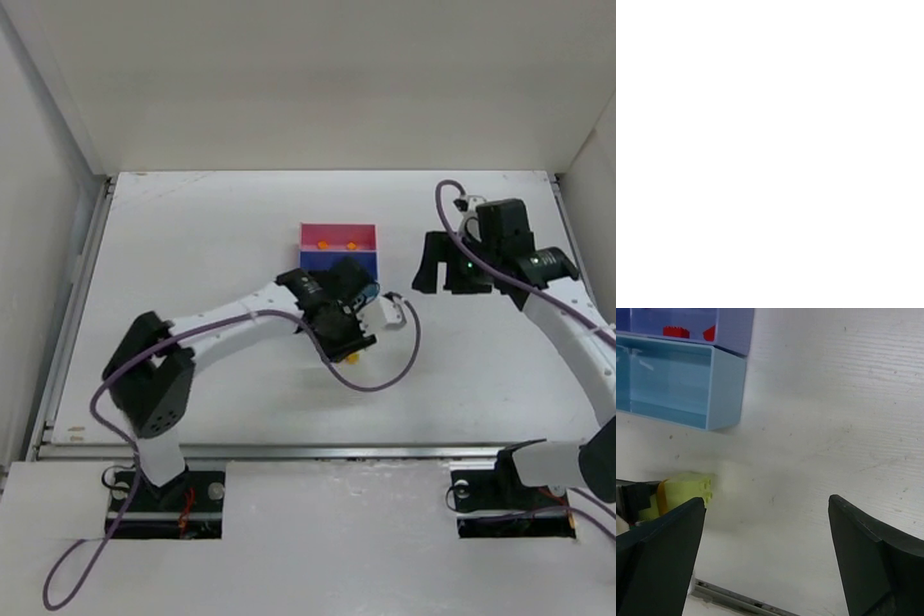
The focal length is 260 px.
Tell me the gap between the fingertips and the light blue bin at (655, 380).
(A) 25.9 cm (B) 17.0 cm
A
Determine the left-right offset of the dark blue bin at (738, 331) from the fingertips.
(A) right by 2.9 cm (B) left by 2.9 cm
B
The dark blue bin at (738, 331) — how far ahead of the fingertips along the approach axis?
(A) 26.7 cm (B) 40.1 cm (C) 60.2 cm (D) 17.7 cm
D
